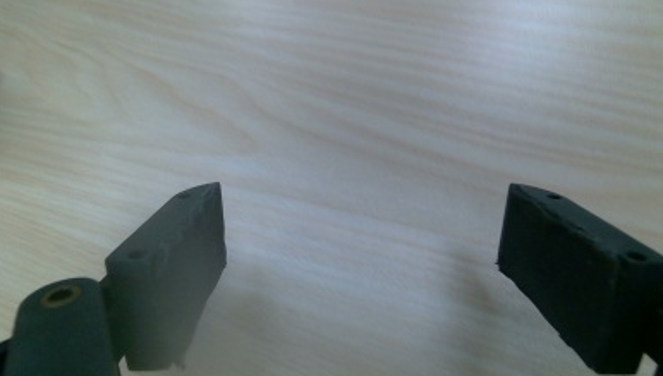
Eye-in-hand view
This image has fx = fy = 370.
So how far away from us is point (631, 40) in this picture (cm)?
16.5 centimeters.
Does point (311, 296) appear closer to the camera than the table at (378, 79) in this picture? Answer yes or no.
Yes.
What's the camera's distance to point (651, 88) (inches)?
6.0 inches.
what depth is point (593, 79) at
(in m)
0.155 meters.
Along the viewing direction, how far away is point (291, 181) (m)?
0.137 meters.
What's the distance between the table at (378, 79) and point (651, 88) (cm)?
11.2 centimeters.
